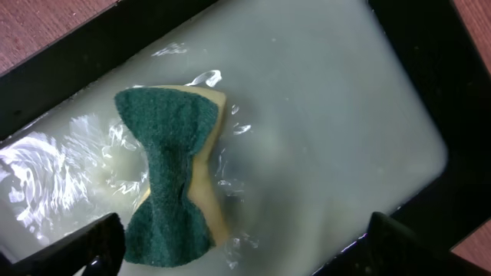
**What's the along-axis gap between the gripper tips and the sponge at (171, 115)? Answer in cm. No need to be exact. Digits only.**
4

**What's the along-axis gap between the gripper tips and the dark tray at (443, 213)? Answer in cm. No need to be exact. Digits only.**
4

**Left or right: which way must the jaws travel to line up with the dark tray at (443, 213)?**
right

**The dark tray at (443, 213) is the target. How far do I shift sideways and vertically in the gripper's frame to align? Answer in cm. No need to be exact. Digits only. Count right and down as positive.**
12, 3

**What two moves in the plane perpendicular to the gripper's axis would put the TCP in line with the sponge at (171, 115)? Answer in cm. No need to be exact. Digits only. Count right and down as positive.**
-3, -3

